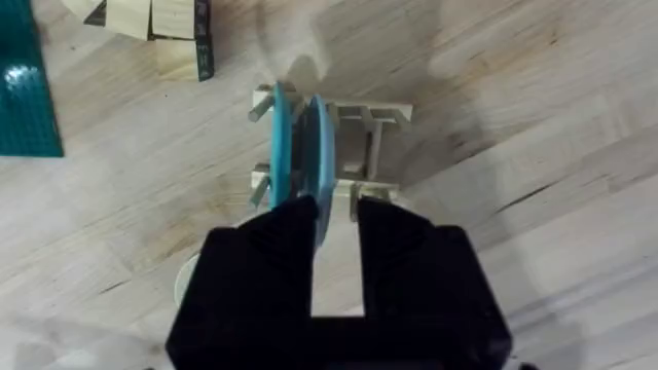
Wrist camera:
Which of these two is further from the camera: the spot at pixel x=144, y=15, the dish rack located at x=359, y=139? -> The dish rack located at x=359, y=139
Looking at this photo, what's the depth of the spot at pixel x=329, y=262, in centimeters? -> Approximately 36.3 cm
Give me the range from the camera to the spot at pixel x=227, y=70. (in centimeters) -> Approximately 30.5 cm
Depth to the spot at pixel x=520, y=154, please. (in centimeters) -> Approximately 32.2 cm
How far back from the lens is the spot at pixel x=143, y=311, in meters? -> Approximately 0.389 m
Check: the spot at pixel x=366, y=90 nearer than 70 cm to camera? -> Yes
